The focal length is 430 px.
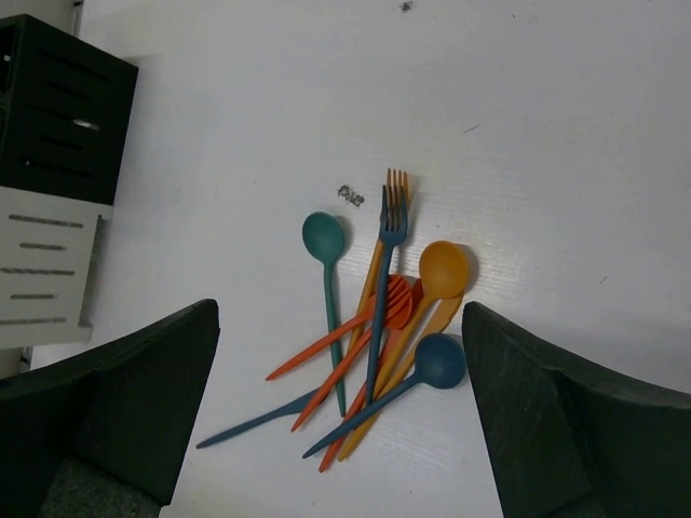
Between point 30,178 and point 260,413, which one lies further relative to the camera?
point 30,178

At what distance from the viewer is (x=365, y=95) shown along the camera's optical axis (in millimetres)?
374

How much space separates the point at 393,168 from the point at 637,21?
18.9 centimetres

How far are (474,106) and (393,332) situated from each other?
0.19 metres

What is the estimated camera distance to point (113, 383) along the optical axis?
85mm

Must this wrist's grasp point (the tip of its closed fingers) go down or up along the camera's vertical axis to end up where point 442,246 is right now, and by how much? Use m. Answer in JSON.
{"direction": "up", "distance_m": 0.026}

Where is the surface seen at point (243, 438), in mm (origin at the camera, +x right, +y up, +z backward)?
(-111, -181, -418)

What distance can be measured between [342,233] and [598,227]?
0.19 meters

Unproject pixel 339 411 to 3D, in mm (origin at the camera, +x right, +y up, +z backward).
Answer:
(-13, -134, -364)

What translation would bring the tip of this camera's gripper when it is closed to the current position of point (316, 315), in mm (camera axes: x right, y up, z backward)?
(-29, -35, -234)

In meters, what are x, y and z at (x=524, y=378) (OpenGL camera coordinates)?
(0.038, -0.027, -0.094)

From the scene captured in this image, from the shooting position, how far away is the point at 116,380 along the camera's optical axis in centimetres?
8.6

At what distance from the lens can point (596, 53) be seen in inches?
11.09

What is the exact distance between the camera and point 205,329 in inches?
5.40

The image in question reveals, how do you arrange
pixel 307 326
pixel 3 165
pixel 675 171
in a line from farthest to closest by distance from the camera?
pixel 3 165, pixel 307 326, pixel 675 171

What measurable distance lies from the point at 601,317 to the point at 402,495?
0.20 metres

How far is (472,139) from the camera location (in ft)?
1.05

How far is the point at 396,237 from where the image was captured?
1.103ft

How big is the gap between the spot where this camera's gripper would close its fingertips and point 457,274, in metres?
0.18

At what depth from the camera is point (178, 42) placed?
524mm

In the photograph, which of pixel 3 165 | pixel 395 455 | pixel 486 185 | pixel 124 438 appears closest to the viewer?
pixel 124 438

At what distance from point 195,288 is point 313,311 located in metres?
0.16

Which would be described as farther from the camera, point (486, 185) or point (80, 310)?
point (80, 310)

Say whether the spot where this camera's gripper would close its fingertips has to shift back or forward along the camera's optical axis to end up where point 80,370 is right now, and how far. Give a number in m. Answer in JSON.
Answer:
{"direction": "back", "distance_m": 0.066}

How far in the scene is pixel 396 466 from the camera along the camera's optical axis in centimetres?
33.3

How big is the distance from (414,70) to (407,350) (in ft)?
0.75

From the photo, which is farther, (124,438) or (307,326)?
(307,326)
